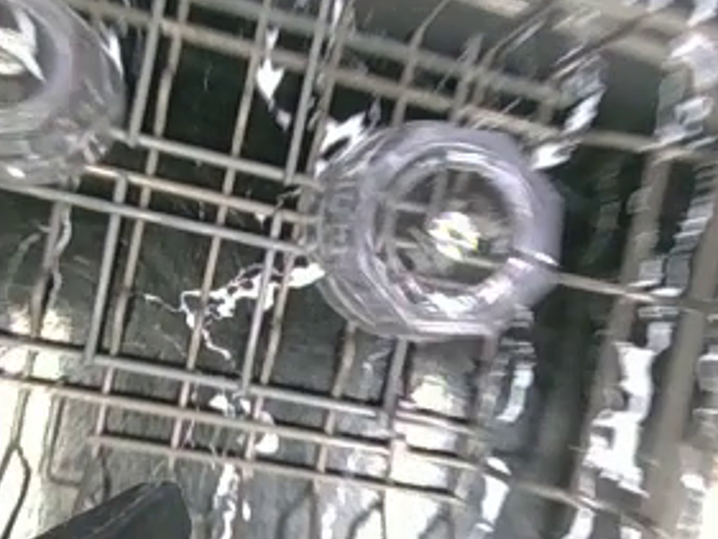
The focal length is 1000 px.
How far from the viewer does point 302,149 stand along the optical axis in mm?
403

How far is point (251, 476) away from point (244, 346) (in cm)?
5.3

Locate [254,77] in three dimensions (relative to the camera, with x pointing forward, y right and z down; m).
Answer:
(0.399, -0.039, -0.072)

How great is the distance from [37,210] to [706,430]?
29.2 centimetres

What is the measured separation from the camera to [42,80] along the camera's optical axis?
0.319 metres

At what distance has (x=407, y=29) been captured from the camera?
0.407 metres

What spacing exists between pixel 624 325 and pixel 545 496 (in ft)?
0.270

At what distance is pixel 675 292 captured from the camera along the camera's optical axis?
1.396ft

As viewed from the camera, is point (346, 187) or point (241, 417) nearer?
point (346, 187)

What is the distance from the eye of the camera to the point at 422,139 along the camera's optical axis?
311 millimetres

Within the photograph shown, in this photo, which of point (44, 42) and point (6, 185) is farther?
point (6, 185)

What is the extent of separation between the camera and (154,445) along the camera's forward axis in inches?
15.67

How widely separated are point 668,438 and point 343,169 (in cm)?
20.1

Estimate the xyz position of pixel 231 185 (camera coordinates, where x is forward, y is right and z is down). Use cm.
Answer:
(39.7, -4.8, -3.1)

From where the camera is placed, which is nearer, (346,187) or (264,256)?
(346,187)

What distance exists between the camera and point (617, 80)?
41.9 cm

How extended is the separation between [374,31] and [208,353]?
142 millimetres

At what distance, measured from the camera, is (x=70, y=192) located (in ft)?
1.277

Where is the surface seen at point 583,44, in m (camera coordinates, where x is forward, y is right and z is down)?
(0.417, 0.094, -0.093)

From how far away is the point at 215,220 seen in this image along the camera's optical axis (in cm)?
39.9

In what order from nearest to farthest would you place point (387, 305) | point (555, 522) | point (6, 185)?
point (387, 305) → point (6, 185) → point (555, 522)

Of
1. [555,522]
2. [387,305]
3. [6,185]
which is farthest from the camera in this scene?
[555,522]

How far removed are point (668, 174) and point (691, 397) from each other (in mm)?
98
